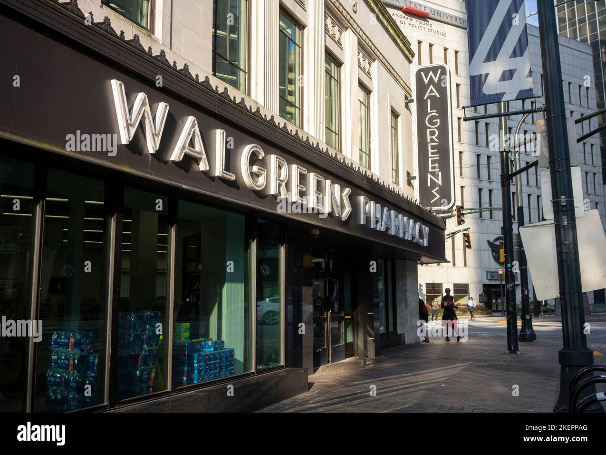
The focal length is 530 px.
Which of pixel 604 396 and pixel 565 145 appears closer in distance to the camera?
pixel 604 396

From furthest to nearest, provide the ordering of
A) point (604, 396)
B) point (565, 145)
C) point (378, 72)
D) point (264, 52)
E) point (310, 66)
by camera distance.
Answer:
point (378, 72) → point (310, 66) → point (264, 52) → point (565, 145) → point (604, 396)

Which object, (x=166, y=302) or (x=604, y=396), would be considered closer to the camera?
(x=604, y=396)

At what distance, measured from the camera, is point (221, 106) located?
24.3ft

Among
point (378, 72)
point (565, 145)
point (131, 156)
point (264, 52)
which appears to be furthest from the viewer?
point (378, 72)

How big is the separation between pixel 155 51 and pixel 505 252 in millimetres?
13178

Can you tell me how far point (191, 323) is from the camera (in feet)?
26.2

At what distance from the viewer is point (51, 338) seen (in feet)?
18.7

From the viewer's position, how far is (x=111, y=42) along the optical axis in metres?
5.64

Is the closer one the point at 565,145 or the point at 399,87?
the point at 565,145

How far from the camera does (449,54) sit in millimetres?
58491

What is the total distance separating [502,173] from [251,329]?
11.1 meters

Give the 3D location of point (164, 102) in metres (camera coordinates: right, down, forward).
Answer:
(-1.67, -1.50, 6.35)

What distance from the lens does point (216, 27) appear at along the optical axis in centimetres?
893

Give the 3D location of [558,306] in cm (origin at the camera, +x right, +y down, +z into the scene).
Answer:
(2460, 761, 5097)

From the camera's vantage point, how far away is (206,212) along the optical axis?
8.37 m

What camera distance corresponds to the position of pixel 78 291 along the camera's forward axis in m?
6.06

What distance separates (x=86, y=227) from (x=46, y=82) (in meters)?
1.89

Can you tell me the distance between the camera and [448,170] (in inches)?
734

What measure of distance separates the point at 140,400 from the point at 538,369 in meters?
9.85

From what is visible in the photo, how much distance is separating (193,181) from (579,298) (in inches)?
203

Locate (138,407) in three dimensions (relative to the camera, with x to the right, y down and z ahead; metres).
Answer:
(-1.99, 2.17, 6.37)

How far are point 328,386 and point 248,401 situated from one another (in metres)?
2.80
